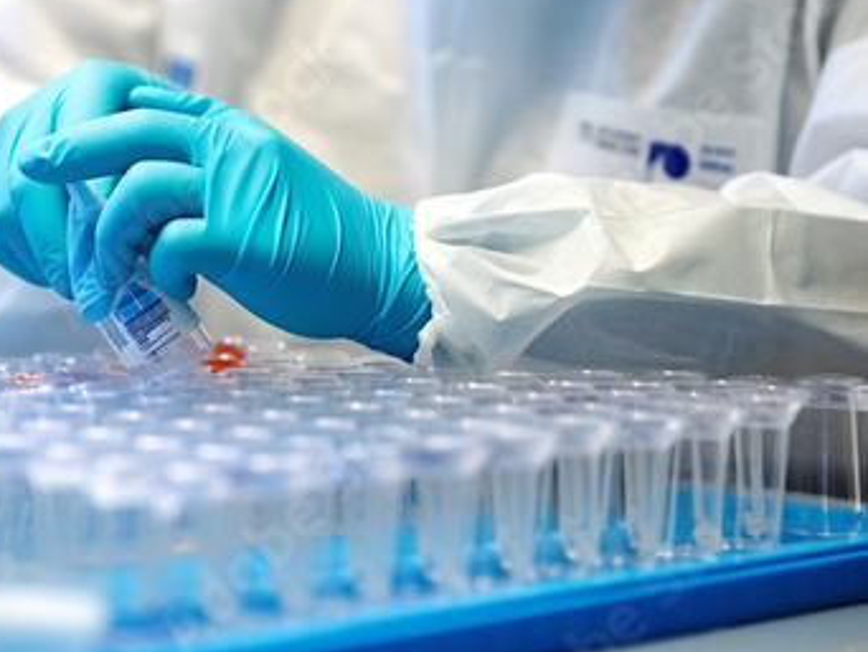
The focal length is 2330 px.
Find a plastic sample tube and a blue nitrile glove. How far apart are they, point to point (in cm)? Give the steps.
Plastic sample tube: pixel (135, 305), depth ~ 95.2 cm
Blue nitrile glove: pixel (244, 219), depth ~ 93.7 cm
Gap across the image ~ 5.7 cm
Depth gap = 95.2 - 93.7 = 1.5 cm
Distance = sqrt(gap across the image**2 + depth gap**2) = sqrt(5.7**2 + 1.5**2) = 5.9 cm
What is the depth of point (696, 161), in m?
1.151
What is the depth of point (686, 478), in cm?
89.7
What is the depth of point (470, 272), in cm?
96.1
